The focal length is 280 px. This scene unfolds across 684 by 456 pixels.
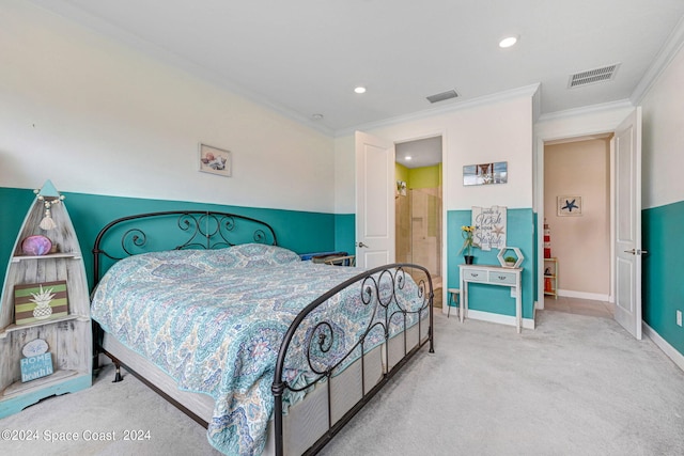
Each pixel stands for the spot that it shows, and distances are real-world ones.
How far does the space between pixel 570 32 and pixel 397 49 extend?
4.58ft

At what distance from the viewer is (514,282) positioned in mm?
3037

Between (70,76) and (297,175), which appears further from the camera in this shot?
(297,175)

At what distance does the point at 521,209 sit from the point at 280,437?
11.0ft

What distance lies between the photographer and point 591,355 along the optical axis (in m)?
2.48

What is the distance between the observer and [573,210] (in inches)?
182

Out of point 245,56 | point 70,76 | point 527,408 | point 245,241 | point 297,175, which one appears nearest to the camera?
point 527,408

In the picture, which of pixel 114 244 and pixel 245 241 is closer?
pixel 114 244

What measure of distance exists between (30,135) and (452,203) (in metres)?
4.07

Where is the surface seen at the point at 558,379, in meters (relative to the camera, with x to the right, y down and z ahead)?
(1.60, 1.13, 2.08)

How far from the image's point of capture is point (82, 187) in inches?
86.3

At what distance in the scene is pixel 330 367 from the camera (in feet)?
4.45

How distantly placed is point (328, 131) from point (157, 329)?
152 inches

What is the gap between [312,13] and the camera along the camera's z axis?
2131mm

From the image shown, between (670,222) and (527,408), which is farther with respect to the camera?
(670,222)

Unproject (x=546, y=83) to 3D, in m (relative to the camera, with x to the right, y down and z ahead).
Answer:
(2.25, -1.59, 3.08)

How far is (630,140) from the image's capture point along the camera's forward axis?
2941mm

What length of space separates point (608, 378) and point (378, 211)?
2.78m

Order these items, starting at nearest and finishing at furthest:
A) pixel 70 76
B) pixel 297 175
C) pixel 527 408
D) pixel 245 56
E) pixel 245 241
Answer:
pixel 527 408 → pixel 70 76 → pixel 245 56 → pixel 245 241 → pixel 297 175

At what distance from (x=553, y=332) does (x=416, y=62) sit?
3.18m

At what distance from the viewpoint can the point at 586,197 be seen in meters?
4.53

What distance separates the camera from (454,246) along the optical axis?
12.2 feet

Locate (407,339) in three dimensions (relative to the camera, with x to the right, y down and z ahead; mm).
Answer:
(519, 878, 2215)
